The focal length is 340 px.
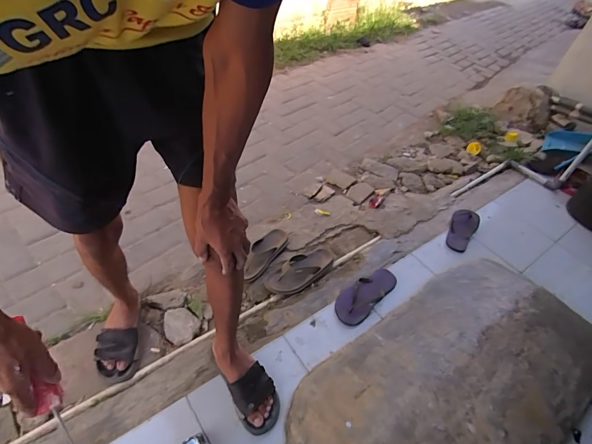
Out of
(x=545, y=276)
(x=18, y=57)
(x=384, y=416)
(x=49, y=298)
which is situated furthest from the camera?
(x=545, y=276)

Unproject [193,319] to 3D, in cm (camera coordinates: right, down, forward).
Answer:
(-31.6, 30.0, 104.5)

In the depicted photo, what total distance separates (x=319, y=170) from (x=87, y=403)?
1250 millimetres

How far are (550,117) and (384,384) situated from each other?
2134 mm

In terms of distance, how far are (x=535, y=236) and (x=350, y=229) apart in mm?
798

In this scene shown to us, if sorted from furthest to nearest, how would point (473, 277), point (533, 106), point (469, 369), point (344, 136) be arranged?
1. point (533, 106)
2. point (344, 136)
3. point (473, 277)
4. point (469, 369)

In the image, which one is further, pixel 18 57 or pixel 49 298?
pixel 49 298

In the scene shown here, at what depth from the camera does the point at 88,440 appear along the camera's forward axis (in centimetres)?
77.6

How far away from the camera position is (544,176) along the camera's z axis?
1.716 m

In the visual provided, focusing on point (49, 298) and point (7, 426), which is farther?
point (49, 298)

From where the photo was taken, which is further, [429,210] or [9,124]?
[429,210]

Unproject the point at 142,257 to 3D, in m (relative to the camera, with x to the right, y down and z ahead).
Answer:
(-0.535, 0.124, 1.184)

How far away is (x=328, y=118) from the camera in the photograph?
2.089 m

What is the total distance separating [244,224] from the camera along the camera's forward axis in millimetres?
589

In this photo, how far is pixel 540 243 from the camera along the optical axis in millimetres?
1399

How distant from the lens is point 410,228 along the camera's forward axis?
1378mm

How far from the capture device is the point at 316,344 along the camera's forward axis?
99.0 cm

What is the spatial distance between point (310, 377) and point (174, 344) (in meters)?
0.411

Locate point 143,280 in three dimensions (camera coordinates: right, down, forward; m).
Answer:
(-0.504, 0.193, 1.125)

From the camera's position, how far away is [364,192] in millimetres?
1584

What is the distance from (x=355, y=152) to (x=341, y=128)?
0.845 feet

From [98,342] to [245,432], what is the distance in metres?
0.464

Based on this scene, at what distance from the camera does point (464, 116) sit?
221.9 cm
